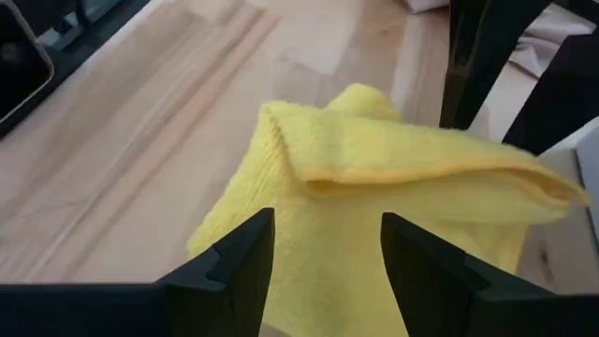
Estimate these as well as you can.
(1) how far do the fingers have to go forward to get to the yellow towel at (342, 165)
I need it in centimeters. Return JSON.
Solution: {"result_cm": 2.4}
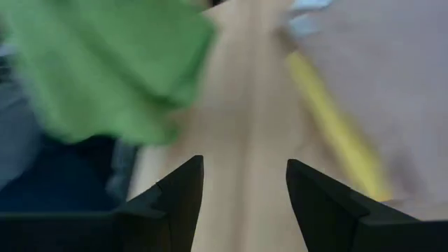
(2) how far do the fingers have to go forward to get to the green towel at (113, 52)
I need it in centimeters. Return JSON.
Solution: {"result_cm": 7.2}
